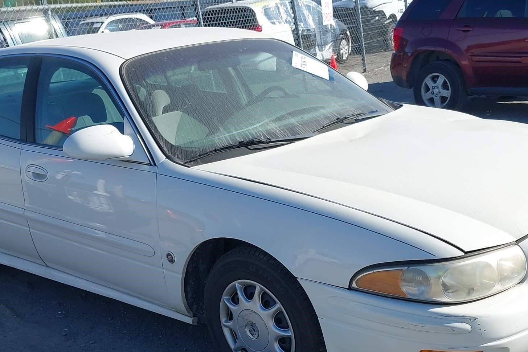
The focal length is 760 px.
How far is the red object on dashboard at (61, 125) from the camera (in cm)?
420.3
